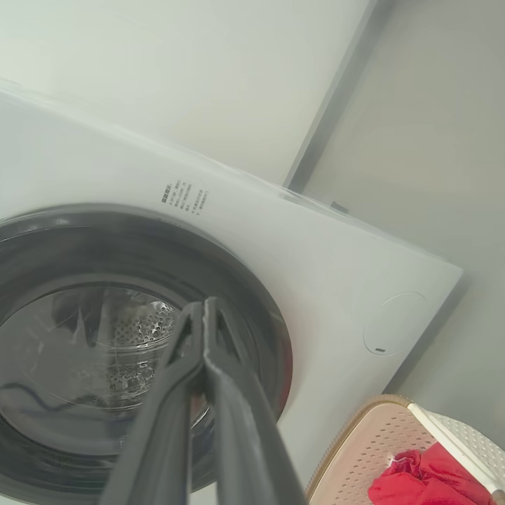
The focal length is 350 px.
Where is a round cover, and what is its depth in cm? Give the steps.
Pixel: (394, 323)
Edge pixels: (371, 351), (422, 296)
Apparent size = √((422 - 371)² + (351 - 296)²) = 75 px
Actual size ≈ 11.2 cm
Distance from the camera = focal length · actual size / apparent size = 350 · 11.2 / 75 = 52.3 cm
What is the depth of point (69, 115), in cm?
33.1
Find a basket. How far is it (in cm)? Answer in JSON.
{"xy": [369, 448], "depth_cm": 48.6}
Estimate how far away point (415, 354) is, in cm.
57.4
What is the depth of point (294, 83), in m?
0.92
